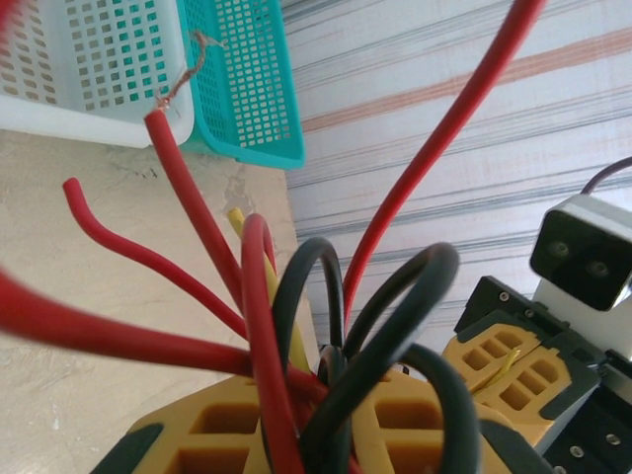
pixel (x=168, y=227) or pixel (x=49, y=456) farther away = Pixel (x=168, y=227)
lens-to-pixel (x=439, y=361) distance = 6.4 cm
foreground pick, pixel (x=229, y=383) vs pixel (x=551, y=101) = Pixel (x=229, y=383)
